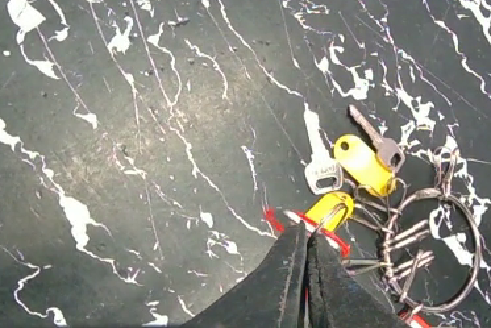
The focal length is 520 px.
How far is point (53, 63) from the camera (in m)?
0.270
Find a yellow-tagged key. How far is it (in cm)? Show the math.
Location: (361, 162)
Opposite edges: (338, 139), (390, 191)
Size in pixels = √((390 − 338)² + (191 − 139)²) = 74 px
Real size ≈ 5.0 cm
Depth = focal length × real size ÷ size in pixels = 520 × 5.0 ÷ 74 = 35.1 cm
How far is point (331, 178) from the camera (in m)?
0.331
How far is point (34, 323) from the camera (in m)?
0.255
